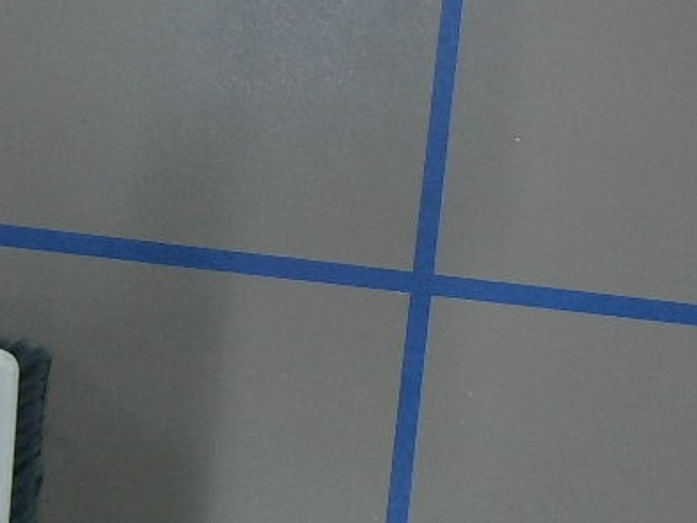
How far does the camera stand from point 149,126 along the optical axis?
37.5cm

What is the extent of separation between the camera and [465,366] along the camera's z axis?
378 mm

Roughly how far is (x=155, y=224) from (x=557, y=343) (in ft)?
0.63

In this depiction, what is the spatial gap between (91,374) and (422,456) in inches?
6.09

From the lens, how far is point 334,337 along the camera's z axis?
0.37 m

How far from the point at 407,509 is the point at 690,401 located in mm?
140

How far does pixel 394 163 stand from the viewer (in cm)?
38.3

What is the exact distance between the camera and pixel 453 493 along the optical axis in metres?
0.37

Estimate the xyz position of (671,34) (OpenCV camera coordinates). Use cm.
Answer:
(15.2, -10.7, 40.1)

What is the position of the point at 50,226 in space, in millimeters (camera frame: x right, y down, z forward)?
(-136, -16, 367)

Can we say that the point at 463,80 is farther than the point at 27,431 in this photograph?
Yes

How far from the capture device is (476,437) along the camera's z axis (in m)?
0.38

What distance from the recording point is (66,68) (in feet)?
1.23

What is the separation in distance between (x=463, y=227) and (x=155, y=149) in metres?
0.15

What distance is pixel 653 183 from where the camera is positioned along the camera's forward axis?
394 millimetres

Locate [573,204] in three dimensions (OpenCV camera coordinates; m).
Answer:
(0.104, -0.026, 0.389)

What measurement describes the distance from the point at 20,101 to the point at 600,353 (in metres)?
0.29

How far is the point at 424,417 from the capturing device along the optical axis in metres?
0.37

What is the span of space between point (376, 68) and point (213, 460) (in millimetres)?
195
